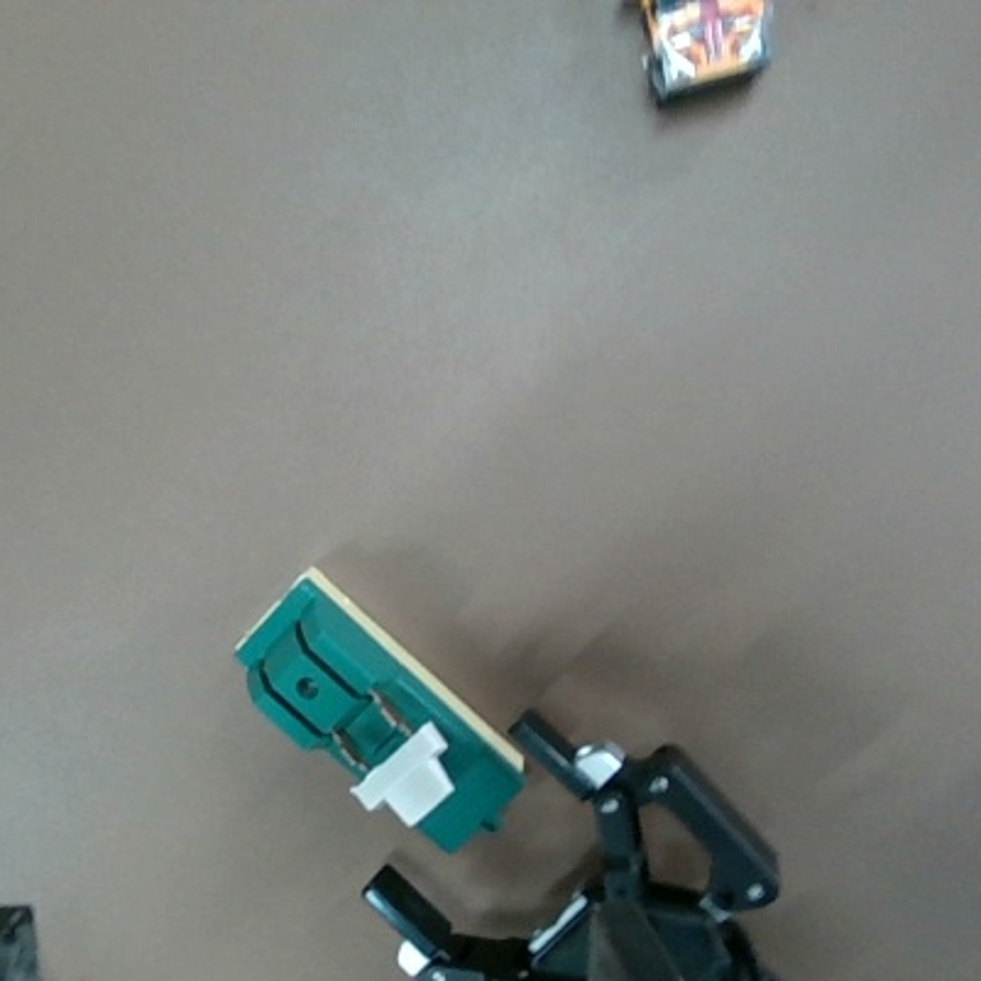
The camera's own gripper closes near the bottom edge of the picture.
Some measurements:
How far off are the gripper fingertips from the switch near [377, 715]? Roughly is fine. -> 8 in
